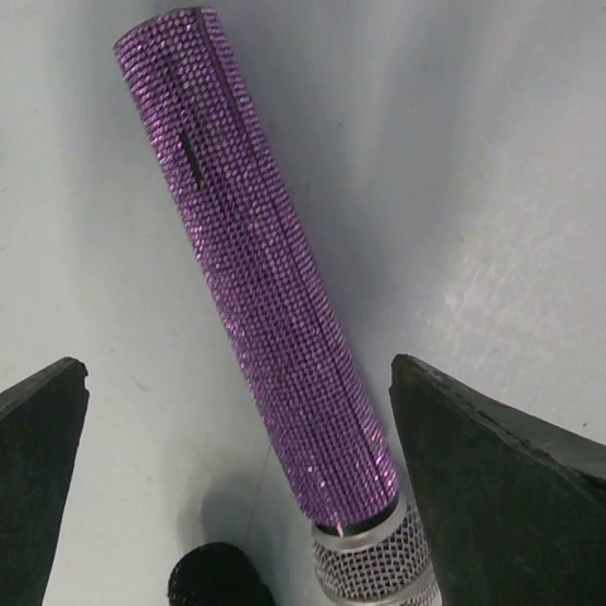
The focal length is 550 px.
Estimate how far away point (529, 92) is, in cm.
17.5
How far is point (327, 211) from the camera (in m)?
0.20
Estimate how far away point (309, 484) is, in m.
0.20
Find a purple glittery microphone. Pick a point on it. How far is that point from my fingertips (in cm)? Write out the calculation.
Where the fingertips would meet: at (237, 367), depth ~ 14.9 cm
Purple glittery microphone: at (173, 53), depth ~ 16.4 cm
Forward = object depth - fingertip depth = 16.4 - 14.9 = 1.5 cm
Right of the fingertips ~ -1.9 cm
Down from the fingertips ~ -9.3 cm
Total distance = sqrt(forward**2 + right**2 + down**2) = sqrt(1.5**2 + (-1.9)**2 + (-9.3)**2) = 9.6 cm
